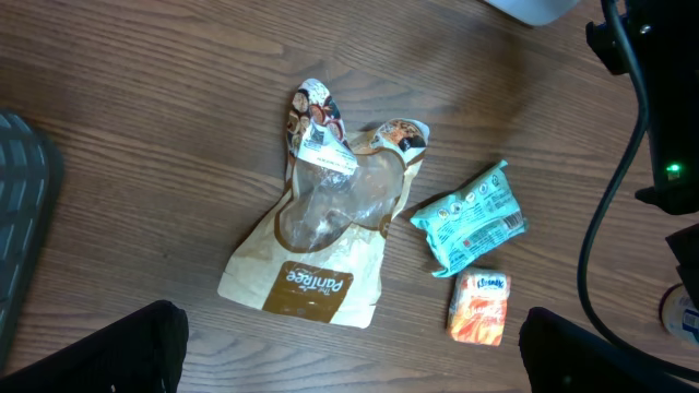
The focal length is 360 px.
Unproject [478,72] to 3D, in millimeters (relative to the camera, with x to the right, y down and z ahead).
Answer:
(133, -130, 368)

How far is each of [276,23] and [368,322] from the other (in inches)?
12.06

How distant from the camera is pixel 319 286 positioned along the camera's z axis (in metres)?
0.321

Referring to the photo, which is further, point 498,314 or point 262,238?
point 498,314

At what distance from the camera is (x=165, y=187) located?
1.063 feet

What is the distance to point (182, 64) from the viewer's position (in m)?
0.319

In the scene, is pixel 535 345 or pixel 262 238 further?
pixel 262 238

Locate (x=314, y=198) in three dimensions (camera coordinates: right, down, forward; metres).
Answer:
(-0.032, 0.000, 0.307)

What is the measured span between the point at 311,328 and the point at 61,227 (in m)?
0.246

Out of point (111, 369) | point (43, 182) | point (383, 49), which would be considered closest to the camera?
point (111, 369)

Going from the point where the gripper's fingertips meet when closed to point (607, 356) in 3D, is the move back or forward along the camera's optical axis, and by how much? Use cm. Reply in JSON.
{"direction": "back", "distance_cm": 2.8}

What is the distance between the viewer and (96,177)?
0.314 meters

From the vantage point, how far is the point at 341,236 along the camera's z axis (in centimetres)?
32.1

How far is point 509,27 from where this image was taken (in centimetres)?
37.0

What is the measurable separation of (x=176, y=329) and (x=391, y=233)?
0.928ft

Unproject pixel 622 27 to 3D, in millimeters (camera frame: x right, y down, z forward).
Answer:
(171, -107, 222)

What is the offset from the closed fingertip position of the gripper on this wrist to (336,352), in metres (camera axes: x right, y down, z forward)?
(-0.014, 0.125, 0.269)

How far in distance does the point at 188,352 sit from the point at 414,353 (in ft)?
0.752

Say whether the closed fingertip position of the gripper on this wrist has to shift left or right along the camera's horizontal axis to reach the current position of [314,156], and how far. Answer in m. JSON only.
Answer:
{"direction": "left", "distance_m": 0.029}

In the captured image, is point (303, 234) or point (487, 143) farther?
point (487, 143)

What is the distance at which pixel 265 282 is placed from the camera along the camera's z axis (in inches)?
12.16

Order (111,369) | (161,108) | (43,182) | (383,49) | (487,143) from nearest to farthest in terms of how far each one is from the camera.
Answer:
(111,369) < (43,182) < (161,108) < (383,49) < (487,143)

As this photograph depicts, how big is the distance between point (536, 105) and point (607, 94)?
0.091 meters

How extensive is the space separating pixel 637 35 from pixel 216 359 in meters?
0.426

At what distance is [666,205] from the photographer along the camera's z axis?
0.705 ft

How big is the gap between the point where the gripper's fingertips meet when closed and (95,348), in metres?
0.056

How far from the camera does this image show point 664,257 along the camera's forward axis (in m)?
0.427
